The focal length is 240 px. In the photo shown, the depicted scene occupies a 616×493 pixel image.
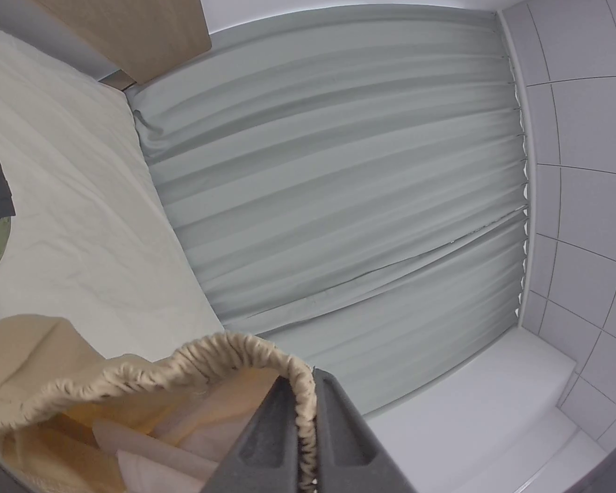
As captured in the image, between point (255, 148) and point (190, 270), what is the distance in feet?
2.30

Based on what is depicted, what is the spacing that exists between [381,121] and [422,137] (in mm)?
279

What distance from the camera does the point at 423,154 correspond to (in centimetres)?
129.1

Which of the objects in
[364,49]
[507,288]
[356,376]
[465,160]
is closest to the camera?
[364,49]

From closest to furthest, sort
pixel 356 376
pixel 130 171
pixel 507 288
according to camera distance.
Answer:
pixel 130 171 → pixel 356 376 → pixel 507 288

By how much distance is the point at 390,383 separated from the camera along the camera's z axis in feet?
5.70

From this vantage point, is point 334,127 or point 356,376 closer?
point 334,127

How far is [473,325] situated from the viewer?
1.82 m

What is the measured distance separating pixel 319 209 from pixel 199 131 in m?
0.72

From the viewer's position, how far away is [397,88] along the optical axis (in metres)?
1.14

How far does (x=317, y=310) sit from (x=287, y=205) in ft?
2.06

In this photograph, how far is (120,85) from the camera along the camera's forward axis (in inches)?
31.63

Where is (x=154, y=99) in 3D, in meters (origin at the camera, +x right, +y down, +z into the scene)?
(-0.696, -0.674, 0.884)

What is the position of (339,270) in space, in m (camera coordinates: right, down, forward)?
(0.185, 0.142, 1.413)

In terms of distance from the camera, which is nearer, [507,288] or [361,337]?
[361,337]

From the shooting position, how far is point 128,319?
21.73 inches

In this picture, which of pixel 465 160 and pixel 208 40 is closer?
pixel 208 40

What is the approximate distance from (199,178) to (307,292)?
0.86 meters

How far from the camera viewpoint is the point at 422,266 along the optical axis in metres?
1.47

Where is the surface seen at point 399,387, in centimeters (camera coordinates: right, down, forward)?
(76.5, 117.0, 177.4)

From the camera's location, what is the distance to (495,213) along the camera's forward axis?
1565 millimetres

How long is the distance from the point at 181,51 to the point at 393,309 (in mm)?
1847

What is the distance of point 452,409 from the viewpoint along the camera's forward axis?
161.2cm
